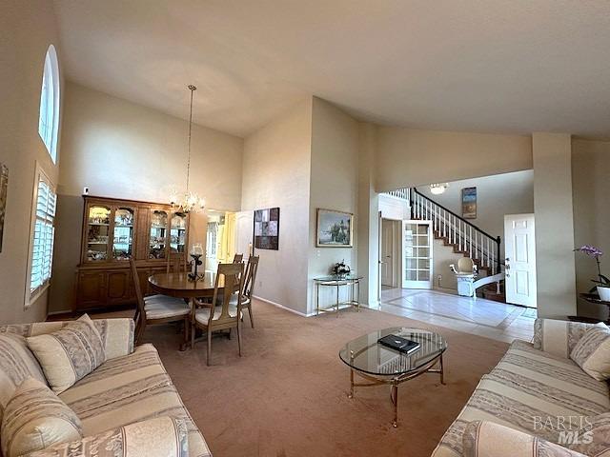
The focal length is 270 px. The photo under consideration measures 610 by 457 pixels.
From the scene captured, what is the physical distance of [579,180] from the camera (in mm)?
3795

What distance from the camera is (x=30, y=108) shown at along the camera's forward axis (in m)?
2.35

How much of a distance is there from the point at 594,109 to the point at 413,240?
5356 millimetres

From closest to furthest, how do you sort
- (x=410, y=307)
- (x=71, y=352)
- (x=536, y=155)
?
(x=71, y=352), (x=536, y=155), (x=410, y=307)

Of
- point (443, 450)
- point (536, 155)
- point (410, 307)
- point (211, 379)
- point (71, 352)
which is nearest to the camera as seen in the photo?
point (443, 450)

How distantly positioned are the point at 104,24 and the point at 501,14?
4.21m

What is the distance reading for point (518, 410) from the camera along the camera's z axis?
1.40 m

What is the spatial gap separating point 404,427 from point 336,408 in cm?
50

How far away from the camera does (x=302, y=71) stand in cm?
384

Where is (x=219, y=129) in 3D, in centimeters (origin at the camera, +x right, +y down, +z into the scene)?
(-203, -235, 637)

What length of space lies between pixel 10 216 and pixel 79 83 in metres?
3.94

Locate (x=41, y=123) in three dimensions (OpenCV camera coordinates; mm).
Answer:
(-3225, -1289, 3271)

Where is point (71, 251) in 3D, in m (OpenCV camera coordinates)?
(-4.03, 0.40, 4.62)

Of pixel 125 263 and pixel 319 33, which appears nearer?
pixel 319 33

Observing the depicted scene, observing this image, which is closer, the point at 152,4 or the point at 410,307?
the point at 152,4

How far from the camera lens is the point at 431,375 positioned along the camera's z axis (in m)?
2.65

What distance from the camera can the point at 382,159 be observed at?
5711mm

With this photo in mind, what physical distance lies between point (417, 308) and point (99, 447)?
5.51 meters

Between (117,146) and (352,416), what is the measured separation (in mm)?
5797

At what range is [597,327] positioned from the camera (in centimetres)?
202

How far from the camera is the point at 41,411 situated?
926mm

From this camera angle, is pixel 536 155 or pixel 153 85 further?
pixel 153 85

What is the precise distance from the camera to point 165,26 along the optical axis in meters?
3.20
